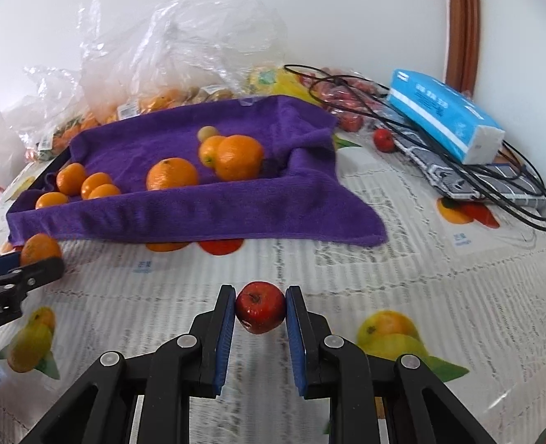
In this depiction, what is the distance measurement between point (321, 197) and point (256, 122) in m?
0.191

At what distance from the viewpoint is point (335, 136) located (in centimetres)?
28.0

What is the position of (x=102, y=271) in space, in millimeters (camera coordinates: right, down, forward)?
(-129, 37, 158)

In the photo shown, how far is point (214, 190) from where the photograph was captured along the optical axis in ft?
0.525

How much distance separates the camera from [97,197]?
0.164m

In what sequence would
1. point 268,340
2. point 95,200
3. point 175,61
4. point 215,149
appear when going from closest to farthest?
1. point 268,340
2. point 95,200
3. point 215,149
4. point 175,61

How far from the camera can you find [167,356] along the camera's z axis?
0.066m

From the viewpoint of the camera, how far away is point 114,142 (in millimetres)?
312

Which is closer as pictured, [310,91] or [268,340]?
[268,340]

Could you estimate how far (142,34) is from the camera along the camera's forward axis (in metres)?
0.239

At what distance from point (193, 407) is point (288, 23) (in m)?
0.540

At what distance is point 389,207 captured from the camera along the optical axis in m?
0.194

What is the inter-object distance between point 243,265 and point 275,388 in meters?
0.080

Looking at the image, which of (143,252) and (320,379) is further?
(143,252)

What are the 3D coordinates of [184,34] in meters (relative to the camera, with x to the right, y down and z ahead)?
(-0.118, -0.259, 0.263)

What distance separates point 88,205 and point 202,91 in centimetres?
27.3

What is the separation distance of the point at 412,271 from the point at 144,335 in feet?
0.568

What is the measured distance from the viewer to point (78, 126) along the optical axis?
353 millimetres

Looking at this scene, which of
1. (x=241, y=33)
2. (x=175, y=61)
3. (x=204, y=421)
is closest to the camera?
(x=204, y=421)

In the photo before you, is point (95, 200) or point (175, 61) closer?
point (95, 200)

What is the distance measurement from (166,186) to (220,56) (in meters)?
0.232

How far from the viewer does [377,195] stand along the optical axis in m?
0.206

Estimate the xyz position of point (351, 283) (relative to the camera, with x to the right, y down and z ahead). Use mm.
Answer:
(48, 37, 147)
